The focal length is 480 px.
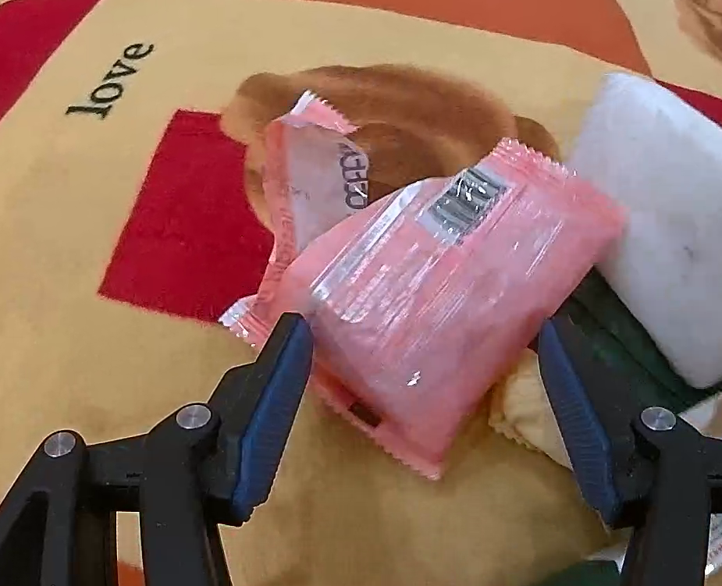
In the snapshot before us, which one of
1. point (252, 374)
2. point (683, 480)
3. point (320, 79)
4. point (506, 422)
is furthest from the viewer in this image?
point (320, 79)

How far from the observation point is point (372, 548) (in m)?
0.121

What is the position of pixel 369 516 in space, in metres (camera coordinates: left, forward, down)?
(-0.001, 0.125, 0.063)

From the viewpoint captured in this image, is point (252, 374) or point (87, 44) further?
point (87, 44)

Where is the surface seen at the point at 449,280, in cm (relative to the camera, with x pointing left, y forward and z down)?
(-2.1, 11.2, -0.3)

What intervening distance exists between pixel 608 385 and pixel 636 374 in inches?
1.99

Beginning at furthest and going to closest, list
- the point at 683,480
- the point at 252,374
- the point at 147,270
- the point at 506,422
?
1. the point at 147,270
2. the point at 506,422
3. the point at 252,374
4. the point at 683,480

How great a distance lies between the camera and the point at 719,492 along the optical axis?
61 mm

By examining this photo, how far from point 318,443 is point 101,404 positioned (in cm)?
6.9

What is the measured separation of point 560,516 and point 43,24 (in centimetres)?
34.7

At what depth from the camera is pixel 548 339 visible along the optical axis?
0.104 metres

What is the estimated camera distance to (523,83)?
20.3cm

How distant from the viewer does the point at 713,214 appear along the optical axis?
0.313ft

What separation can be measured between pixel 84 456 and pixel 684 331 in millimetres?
144

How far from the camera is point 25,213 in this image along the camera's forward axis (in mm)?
158

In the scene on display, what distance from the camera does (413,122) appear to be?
0.611ft

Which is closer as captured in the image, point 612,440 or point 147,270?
point 612,440

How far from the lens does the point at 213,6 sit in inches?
8.56

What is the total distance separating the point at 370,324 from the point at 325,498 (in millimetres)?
53

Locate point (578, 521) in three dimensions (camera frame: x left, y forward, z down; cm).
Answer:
(-6.2, 12.3, 7.2)

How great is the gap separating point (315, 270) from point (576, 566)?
10.5 centimetres

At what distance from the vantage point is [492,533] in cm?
12.3

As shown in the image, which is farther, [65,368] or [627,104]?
[65,368]
